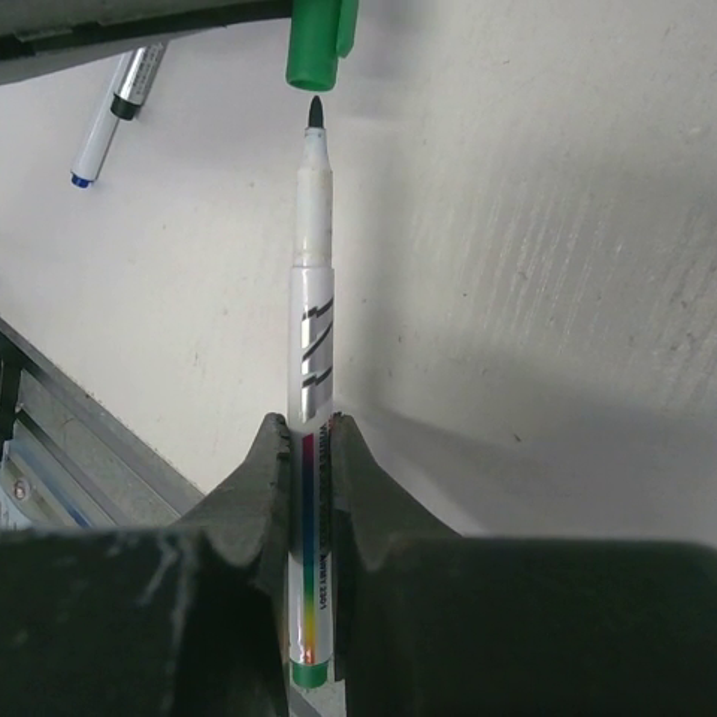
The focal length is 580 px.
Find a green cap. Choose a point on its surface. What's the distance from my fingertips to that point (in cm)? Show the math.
Where the fingertips would meet: pixel (314, 431), depth ≈ 14.9 cm
Green cap: pixel (315, 45), depth ≈ 12.1 cm
Forward = object depth − fingertip depth = 12.1 − 14.9 = -2.8 cm
Right of the fingertips ≈ 0.0 cm
Down from the fingertips ≈ -8.4 cm
Distance = √(forward² + right² + down²) = √((-2.8)² + 0.0² + (-8.4)²) = 8.9 cm
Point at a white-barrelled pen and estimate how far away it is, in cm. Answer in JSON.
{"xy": [314, 299], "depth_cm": 12.4}
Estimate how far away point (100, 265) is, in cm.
24.4
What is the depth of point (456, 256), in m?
0.138
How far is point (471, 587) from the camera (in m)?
0.032
